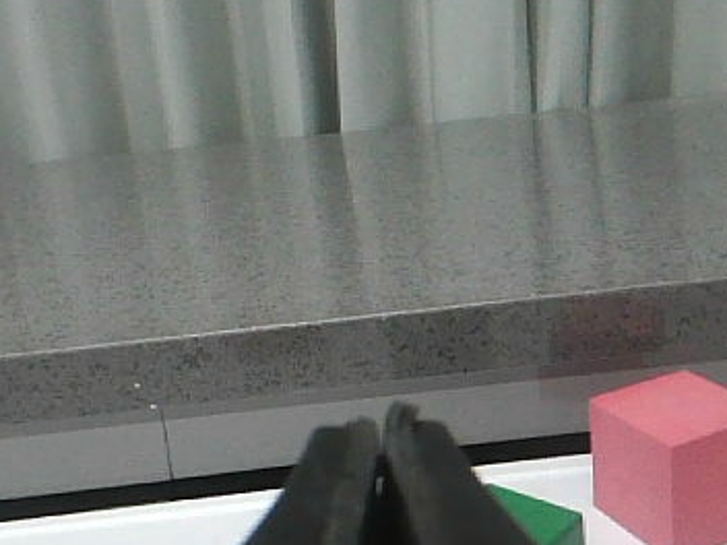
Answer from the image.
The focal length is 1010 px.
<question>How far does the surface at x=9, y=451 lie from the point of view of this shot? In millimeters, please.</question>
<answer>551 millimeters</answer>
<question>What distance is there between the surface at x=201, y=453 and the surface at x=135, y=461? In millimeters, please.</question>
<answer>36 millimeters</answer>
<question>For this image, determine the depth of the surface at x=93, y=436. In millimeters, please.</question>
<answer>552 millimeters</answer>
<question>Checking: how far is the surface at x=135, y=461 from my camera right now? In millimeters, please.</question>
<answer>558 millimeters</answer>
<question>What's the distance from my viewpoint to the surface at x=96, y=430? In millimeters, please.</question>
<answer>552 millimeters</answer>
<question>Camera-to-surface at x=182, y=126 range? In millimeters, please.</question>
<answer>996 millimeters</answer>
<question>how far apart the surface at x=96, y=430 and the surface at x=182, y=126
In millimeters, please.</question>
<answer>501 millimeters</answer>
